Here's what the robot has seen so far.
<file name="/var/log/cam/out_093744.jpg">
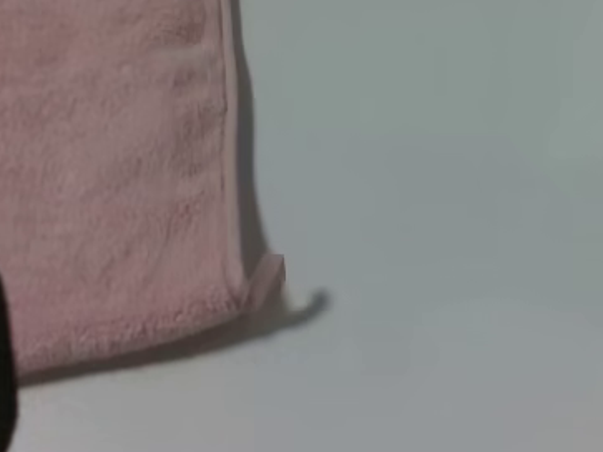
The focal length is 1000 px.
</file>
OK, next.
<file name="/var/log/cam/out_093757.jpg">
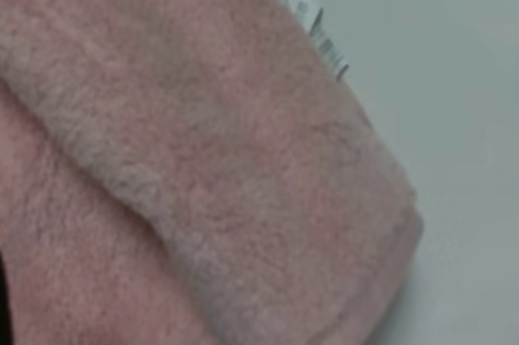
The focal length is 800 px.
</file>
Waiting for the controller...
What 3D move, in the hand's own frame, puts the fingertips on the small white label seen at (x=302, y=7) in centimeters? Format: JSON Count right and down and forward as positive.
{"right_cm": 0.0, "down_cm": -1.7, "forward_cm": 9.8}
